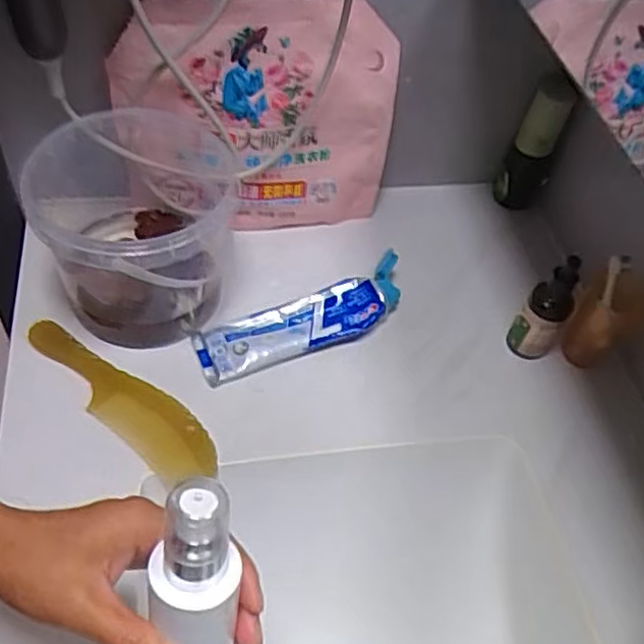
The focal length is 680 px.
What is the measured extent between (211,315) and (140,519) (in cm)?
28.8

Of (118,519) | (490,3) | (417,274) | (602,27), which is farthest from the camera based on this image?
(417,274)

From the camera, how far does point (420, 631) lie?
0.57 metres

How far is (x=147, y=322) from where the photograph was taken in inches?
22.33

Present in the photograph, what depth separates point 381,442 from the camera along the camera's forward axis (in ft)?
1.82

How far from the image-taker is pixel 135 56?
536 millimetres

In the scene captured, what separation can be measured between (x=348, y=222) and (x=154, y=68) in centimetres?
25.2

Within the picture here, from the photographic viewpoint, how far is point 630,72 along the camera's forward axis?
0.64 meters

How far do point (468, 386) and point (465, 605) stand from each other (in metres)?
0.18

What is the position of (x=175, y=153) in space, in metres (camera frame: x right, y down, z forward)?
(-0.133, -0.154, 0.608)

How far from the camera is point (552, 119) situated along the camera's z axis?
656 millimetres

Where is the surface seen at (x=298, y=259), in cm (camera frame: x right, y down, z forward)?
(-2.3, -6.1, 66.0)

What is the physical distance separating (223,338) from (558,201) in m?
0.40

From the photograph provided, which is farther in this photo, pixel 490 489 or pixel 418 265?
pixel 418 265

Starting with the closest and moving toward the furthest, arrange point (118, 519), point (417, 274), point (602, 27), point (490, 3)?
point (118, 519), point (490, 3), point (602, 27), point (417, 274)

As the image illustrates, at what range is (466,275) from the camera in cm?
69.4

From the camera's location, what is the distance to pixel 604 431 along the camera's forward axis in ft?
1.89

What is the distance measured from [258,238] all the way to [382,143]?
152mm

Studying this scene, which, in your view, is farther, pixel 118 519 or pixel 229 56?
pixel 229 56

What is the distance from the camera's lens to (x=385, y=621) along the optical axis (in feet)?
1.90

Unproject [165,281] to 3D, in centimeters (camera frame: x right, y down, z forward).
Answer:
(-11.6, -3.0, 49.4)

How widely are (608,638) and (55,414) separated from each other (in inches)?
17.35

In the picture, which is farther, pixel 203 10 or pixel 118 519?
pixel 203 10
